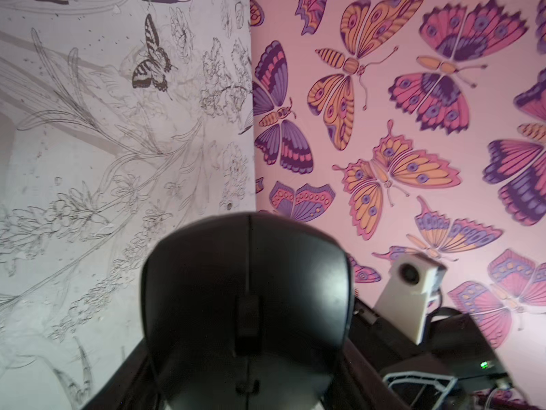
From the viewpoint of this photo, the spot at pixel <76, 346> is 18.9 cm away.
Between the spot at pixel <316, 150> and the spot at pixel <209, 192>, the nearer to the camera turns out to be the spot at pixel <209, 192>.
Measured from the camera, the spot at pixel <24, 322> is 15.1 cm away.
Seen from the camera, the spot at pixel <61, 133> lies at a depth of 17.0 cm.
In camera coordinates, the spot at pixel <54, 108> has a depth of 16.4 cm.
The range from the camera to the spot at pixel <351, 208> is 62.6 cm.
